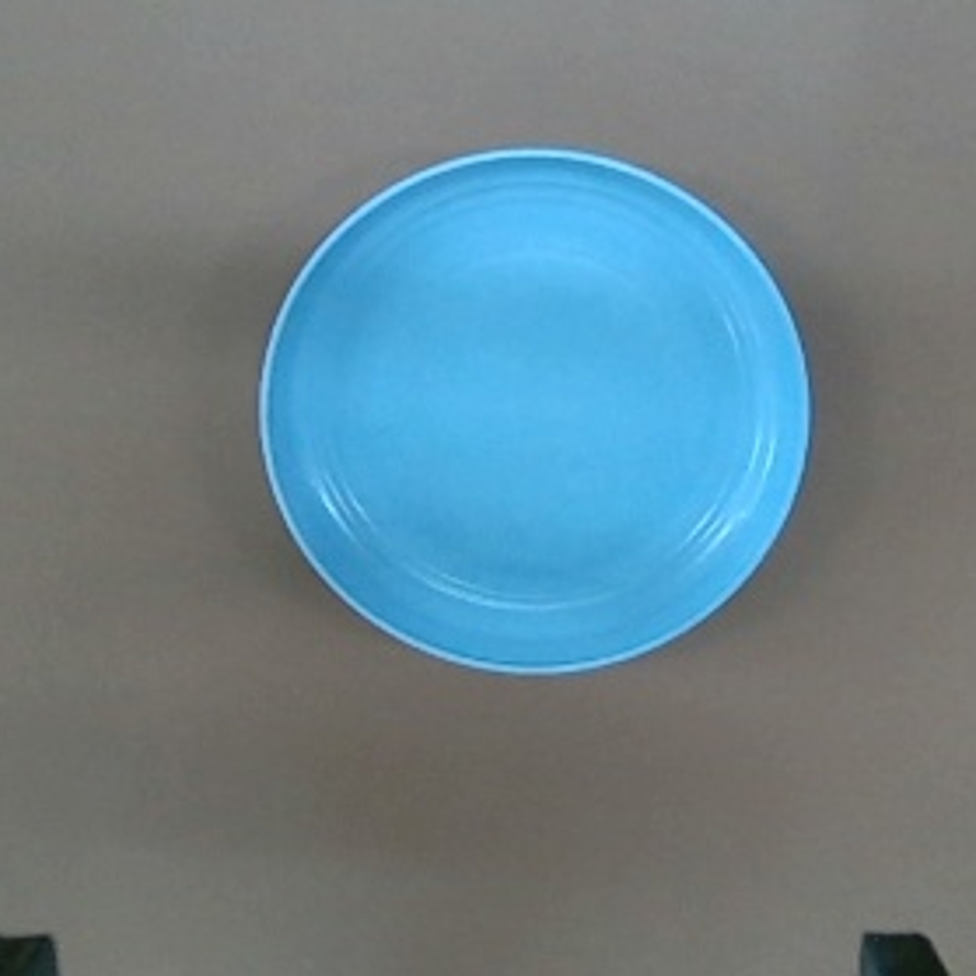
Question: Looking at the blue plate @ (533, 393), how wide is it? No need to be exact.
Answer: The width across the blue plate @ (533, 393) works out to 20 centimetres.

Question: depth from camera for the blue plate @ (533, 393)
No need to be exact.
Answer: The blue plate @ (533, 393) appears at a camera distance of 51 centimetres.

